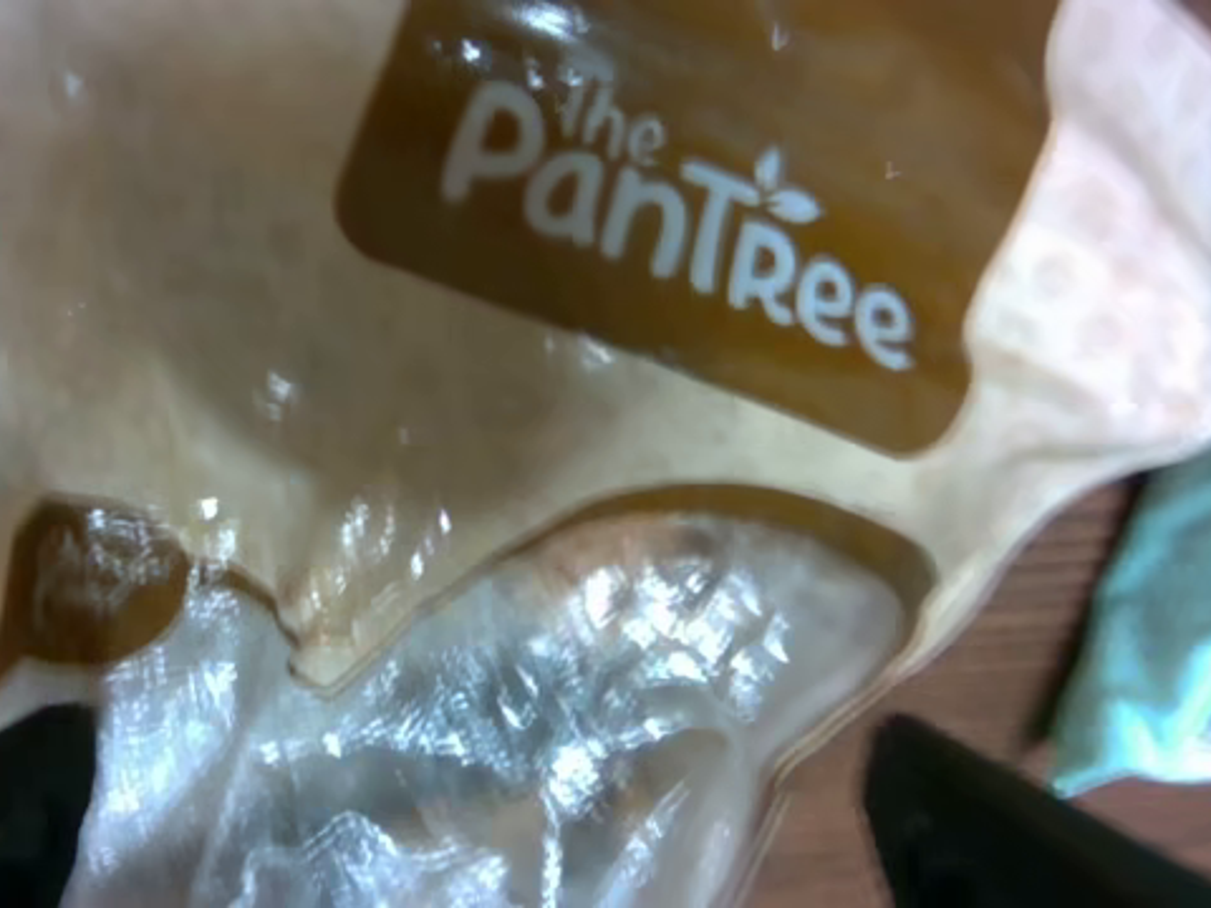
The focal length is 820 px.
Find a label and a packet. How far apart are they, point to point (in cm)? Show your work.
Label: at (707, 177), depth ~ 8.4 cm
Packet: at (450, 288), depth ~ 8.0 cm
Gap across the image ~ 2.9 cm
Depth gap = 8.4 - 8.0 = 0.4 cm
Total distance = sqrt(gap across the image**2 + depth gap**2) = sqrt(2.9**2 + 0.4**2) = 2.9 cm
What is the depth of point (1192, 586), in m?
0.121
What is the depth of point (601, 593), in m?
0.094
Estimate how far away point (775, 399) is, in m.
0.086
